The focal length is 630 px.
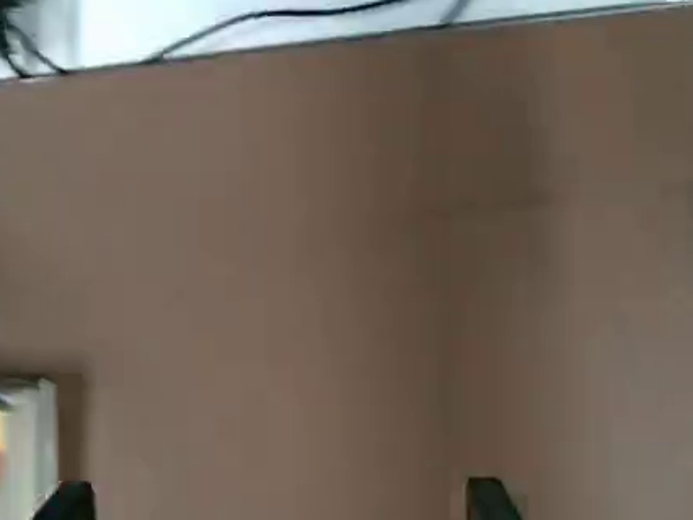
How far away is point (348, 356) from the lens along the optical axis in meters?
0.482

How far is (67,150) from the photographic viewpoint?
0.505 metres

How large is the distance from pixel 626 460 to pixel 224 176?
370mm

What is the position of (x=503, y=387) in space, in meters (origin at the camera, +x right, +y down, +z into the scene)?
(0.116, 0.095, 0.474)

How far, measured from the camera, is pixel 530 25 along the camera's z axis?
0.490 metres

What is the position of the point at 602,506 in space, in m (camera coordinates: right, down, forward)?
(0.186, 0.180, 0.465)

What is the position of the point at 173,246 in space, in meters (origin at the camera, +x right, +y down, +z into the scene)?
(-0.137, -0.010, 0.494)

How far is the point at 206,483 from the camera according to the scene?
1.579ft

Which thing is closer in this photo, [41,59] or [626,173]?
[626,173]

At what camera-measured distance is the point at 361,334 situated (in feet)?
1.582

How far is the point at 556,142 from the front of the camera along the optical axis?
0.483 metres

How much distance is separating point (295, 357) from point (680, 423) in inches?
11.25

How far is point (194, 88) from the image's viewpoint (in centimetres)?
50.2

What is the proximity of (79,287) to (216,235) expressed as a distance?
11.9 cm

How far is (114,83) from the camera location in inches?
19.95

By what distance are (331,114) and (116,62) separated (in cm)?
18.3

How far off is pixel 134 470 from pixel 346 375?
18.2 centimetres

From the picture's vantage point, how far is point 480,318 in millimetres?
478

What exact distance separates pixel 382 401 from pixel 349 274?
99mm
